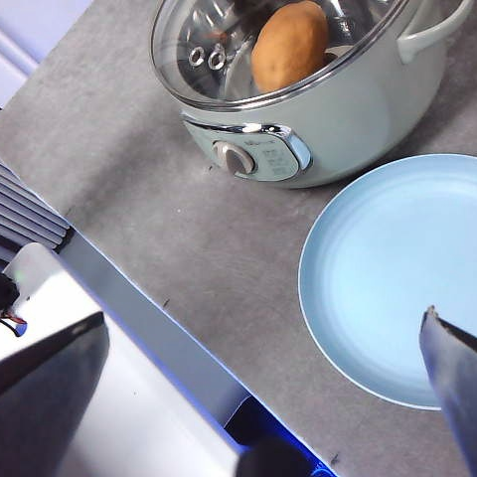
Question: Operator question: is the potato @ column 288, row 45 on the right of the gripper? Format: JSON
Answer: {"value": true}

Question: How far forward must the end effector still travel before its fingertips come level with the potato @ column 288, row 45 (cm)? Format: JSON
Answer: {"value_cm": 30.3}

